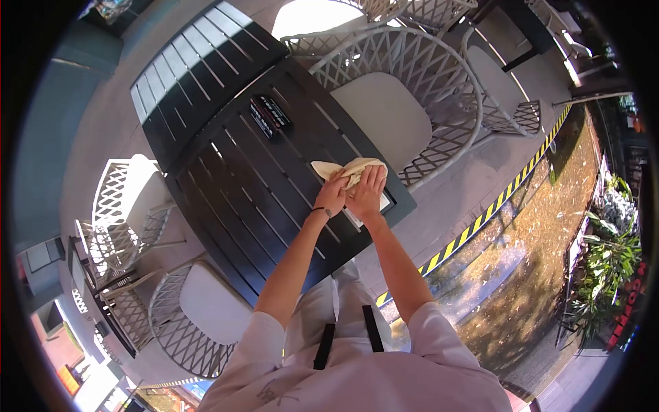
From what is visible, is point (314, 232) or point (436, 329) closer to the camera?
point (436, 329)

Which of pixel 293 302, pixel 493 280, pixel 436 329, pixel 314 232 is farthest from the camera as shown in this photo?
pixel 493 280

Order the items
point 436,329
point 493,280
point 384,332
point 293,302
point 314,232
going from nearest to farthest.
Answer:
point 436,329 → point 293,302 → point 314,232 → point 384,332 → point 493,280

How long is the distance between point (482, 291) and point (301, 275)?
201.0 centimetres

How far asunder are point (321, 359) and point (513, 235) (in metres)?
2.109

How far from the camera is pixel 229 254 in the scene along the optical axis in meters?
0.645

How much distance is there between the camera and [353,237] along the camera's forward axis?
2.170 feet

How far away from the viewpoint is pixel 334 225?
651mm

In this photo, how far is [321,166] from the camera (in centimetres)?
60.5

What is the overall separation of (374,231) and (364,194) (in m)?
0.112

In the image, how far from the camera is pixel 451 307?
1579 mm

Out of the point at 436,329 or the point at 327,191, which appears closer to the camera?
the point at 436,329

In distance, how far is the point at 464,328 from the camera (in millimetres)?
1611

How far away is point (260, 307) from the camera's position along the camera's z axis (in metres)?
0.322

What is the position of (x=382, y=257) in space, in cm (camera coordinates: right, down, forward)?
(10.8, 10.1, 45.5)

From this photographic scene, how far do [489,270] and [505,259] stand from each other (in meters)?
0.250

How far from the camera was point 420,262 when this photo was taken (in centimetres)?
139.3

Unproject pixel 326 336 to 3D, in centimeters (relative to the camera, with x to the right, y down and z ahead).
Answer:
(-2.4, 35.7, 53.0)

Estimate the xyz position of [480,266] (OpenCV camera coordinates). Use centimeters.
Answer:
(134.8, 50.5, 156.2)

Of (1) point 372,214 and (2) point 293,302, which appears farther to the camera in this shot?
(1) point 372,214

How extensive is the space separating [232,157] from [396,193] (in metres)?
0.528

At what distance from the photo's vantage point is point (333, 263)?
0.651 m

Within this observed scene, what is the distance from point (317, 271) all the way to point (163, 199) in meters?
1.074
